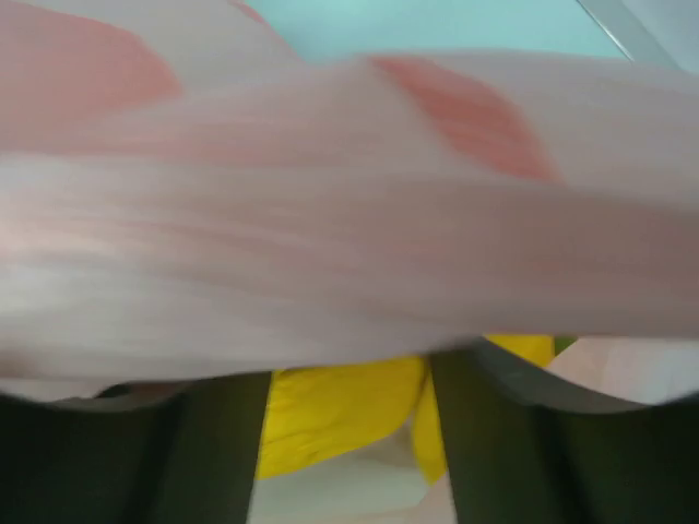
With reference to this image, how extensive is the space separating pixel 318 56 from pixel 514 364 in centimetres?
24.0

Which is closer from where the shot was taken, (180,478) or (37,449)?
(37,449)

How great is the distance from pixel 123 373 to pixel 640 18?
1.143ft

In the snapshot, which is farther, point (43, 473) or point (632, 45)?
point (632, 45)

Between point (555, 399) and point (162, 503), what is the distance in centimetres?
6.7

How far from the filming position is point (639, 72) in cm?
27.6

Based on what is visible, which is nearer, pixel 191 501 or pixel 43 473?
pixel 43 473

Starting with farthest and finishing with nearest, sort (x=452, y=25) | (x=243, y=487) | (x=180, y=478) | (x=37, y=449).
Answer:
(x=452, y=25)
(x=243, y=487)
(x=180, y=478)
(x=37, y=449)

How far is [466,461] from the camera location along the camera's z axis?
0.10 metres

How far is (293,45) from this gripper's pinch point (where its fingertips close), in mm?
196

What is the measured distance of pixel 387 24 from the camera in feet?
0.91

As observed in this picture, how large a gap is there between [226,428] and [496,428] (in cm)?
5.7

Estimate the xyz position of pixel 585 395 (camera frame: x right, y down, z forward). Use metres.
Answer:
(0.041, 0.025, 0.074)

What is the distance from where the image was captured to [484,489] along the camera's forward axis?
85 millimetres

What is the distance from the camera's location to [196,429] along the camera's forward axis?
7.6 cm

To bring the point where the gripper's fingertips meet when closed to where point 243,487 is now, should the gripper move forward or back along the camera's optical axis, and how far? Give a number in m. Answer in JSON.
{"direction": "back", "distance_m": 0.042}

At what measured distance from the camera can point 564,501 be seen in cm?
5.9

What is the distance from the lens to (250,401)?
115 mm

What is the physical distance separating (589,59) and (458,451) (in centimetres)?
27.9

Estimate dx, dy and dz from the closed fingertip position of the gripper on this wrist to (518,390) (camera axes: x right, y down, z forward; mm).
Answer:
(31, 8, -73)

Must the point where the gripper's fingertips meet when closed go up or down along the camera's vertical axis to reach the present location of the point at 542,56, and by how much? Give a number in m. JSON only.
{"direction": "up", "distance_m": 0.146}

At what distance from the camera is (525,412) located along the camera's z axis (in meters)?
0.07

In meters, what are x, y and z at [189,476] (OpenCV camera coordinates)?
(-0.028, 0.039, 0.074)

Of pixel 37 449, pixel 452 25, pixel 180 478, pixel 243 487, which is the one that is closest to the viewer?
pixel 37 449

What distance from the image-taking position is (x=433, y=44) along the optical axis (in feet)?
0.91

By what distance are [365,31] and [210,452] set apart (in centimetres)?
26.7

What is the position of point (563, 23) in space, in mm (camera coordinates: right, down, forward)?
(140, -154, 284)
